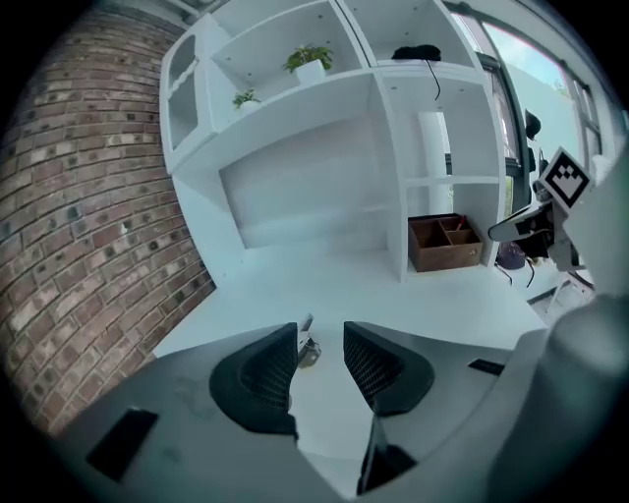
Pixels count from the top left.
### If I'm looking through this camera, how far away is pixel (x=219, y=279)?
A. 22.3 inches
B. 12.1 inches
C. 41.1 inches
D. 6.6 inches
A

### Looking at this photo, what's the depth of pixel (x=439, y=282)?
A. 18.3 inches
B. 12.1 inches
B

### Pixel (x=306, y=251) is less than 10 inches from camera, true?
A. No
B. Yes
A

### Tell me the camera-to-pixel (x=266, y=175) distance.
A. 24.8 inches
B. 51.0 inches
A

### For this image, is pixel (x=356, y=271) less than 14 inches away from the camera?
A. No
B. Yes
A

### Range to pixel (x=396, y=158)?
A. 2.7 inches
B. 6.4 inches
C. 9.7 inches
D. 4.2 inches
C

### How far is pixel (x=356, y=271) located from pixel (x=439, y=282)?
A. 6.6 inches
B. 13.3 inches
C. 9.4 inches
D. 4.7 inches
C

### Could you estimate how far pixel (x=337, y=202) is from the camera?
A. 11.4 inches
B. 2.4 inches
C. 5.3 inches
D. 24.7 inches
D

